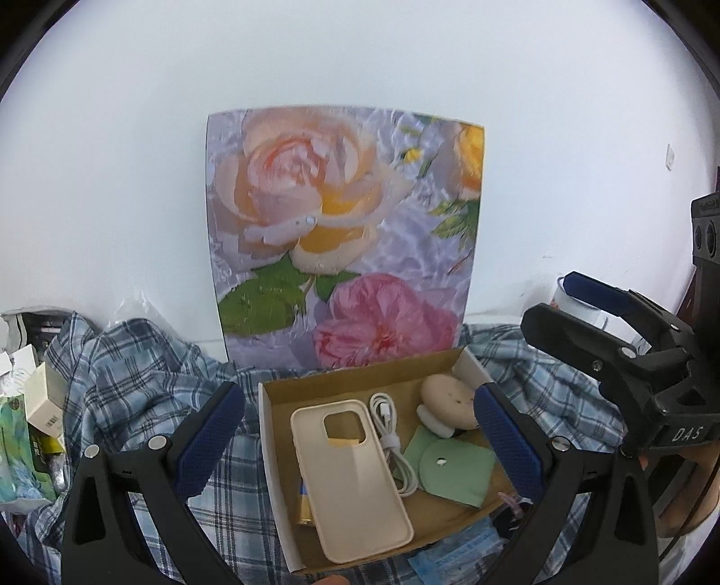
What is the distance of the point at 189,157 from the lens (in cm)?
22.0

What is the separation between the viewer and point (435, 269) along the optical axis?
0.300 metres

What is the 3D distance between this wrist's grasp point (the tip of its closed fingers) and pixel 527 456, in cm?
8.5

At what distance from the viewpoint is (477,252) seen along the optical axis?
382mm

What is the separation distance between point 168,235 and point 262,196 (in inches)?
5.12

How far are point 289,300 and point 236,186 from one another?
132 millimetres

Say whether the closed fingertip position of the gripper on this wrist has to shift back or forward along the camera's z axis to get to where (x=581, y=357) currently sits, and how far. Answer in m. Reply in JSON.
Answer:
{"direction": "back", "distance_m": 0.053}

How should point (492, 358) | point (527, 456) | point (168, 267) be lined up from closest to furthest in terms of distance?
point (527, 456) < point (168, 267) < point (492, 358)

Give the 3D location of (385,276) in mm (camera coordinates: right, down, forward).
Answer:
(27, -30, 294)

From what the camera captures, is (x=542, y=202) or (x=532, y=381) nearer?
(x=532, y=381)

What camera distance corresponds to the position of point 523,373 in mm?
307

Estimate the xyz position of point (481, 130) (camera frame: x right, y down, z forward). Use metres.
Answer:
(0.135, -0.194, 0.243)

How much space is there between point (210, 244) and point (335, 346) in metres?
0.180

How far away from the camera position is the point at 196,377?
267 millimetres

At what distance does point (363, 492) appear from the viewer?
0.617ft

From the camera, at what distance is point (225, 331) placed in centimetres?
29.0

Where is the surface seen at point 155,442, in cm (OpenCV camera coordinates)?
(-6.4, 4.3, 6.0)

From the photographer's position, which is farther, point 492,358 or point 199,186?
point 492,358

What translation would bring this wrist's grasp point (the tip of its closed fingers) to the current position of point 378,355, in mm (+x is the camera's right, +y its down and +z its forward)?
(22, 28, 202)

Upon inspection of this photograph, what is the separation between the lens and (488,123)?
271 mm

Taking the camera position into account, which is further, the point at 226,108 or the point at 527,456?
the point at 226,108

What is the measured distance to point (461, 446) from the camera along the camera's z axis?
0.789 feet

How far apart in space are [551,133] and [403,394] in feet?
1.446

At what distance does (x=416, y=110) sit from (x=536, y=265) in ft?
1.145

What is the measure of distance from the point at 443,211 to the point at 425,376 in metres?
0.192

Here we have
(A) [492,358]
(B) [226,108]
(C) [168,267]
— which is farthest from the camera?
(A) [492,358]

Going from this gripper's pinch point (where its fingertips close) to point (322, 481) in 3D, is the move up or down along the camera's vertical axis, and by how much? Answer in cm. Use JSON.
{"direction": "down", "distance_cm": 11.2}
